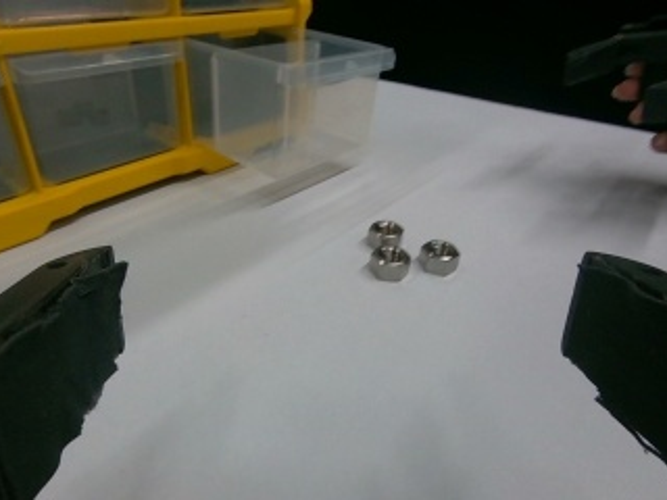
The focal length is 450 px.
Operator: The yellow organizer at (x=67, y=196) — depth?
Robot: About 11.3 in.
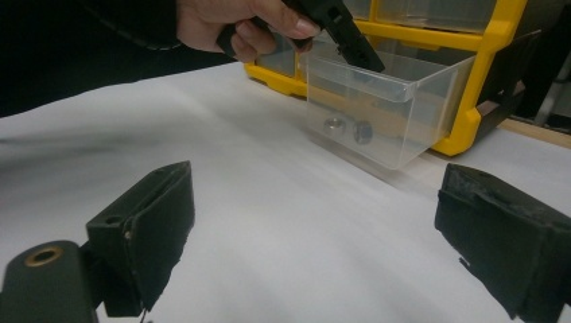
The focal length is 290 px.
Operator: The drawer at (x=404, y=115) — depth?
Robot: About 8.9 in.
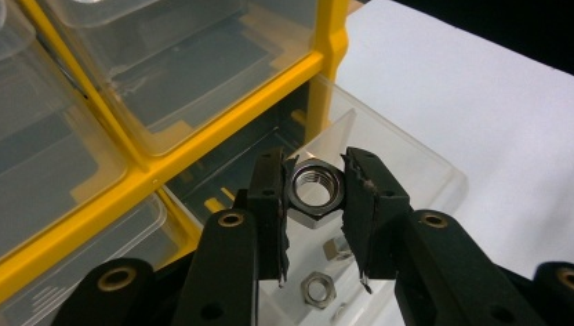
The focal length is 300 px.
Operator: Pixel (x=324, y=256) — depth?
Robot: About 9.2 in.
